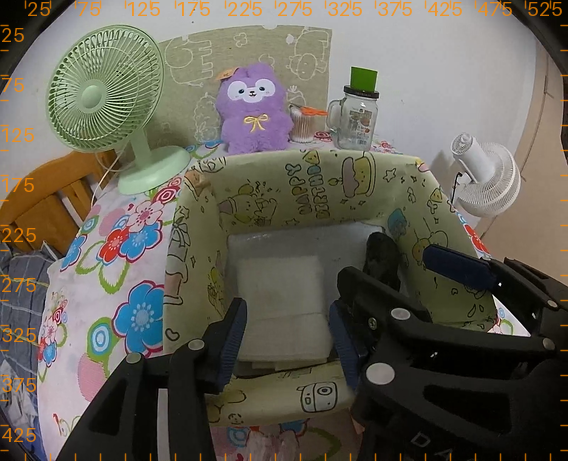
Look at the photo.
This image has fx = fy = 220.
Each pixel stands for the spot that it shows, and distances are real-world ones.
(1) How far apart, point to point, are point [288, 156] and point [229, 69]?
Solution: Approximately 39.2 cm
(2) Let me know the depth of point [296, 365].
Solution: Approximately 13.7 cm
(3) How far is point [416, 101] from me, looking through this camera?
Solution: Approximately 44.8 cm
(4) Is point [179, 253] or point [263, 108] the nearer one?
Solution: Point [179, 253]
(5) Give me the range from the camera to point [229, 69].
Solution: Approximately 33.9 cm
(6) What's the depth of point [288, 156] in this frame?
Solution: Approximately 14.4 cm
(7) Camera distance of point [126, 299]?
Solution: Approximately 19.7 cm
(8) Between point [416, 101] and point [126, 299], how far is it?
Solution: Approximately 78.5 cm
